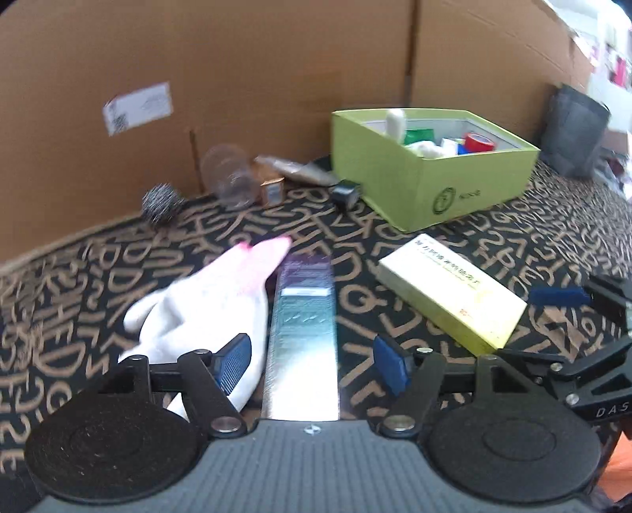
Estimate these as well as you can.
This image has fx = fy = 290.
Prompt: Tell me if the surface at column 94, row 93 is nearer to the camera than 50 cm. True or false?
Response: True.

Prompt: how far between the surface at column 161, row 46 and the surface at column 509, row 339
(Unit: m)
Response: 0.435

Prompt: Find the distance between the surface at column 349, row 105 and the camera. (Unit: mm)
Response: 372

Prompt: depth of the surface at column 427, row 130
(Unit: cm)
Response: 38.4

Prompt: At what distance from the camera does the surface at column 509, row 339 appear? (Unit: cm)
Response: 19.0

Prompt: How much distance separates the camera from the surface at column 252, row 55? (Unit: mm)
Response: 273

